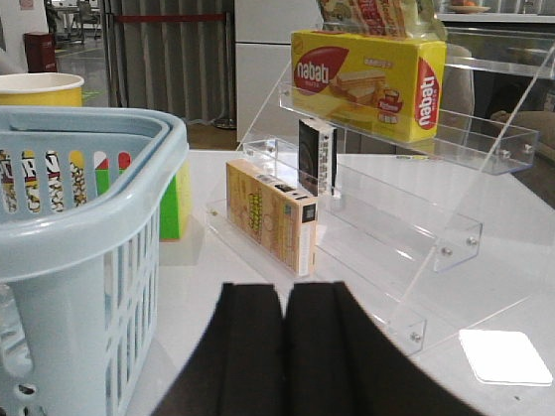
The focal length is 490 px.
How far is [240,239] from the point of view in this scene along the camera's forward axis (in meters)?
0.580

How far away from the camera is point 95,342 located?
0.253 meters

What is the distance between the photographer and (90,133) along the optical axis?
38.3cm

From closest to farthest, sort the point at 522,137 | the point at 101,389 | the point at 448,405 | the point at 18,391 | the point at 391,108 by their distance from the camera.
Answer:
the point at 448,405 < the point at 18,391 < the point at 101,389 < the point at 522,137 < the point at 391,108

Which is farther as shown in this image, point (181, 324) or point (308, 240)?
point (308, 240)

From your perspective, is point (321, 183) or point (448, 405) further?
point (321, 183)

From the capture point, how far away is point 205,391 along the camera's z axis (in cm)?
7.8

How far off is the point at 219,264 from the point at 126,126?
0.673 ft

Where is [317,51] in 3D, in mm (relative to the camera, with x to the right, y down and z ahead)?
(44, -173, 535)

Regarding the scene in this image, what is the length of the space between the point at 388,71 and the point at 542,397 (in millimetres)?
295

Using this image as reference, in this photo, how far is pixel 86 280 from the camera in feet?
0.730

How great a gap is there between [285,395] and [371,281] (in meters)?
0.436

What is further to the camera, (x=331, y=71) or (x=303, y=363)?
(x=331, y=71)

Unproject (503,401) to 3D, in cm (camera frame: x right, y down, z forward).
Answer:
(16.4, 14.0, 36.5)

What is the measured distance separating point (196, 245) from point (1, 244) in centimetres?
38.8

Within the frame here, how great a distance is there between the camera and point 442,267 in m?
0.384

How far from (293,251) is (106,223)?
0.984ft

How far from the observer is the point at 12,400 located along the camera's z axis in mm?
245

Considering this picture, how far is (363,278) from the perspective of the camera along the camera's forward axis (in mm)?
507

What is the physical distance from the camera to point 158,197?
0.264 metres

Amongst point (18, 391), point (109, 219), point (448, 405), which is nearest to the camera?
point (448, 405)

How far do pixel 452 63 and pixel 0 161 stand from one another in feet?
1.311

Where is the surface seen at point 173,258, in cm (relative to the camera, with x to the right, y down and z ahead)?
(-11.5, 5.6, 54.3)
